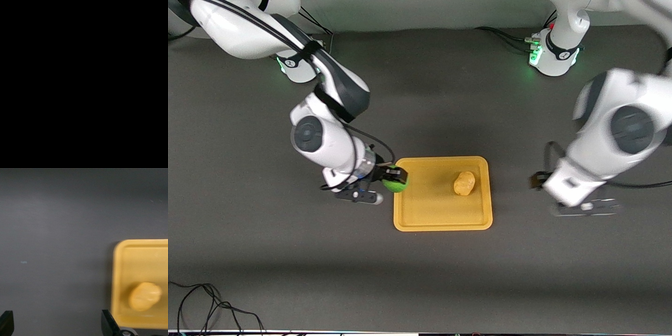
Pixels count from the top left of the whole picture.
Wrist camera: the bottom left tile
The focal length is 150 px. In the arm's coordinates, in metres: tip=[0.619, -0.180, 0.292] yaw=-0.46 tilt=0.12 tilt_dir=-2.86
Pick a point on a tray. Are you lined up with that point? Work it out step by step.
Tray: at (151, 245)
Where the gripper would land: (72, 267)
Offset right in the image ≈ 0.222 m
Offset up in the image ≈ 0.062 m
Image right, in the arm's axes = (cos(yaw), sin(yaw)) = (cos(-0.46), sin(-0.46)) = (0.896, -0.444)
Image up, in the arm's axes = (-sin(yaw), cos(yaw)) = (0.444, 0.896)
Move = offset right × image right + offset up × image up = 0.222 × (0.896, -0.444) + 0.062 × (0.444, 0.896) = (0.226, -0.043) m
Goal = tip + move = (0.619, -0.180) + (0.226, -0.043) = (0.845, -0.223) m
Length of the move = √(0.226² + (-0.043)²) = 0.230 m
Lined up (within 0.02 m)? 0.230 ≥ 0.02, so no
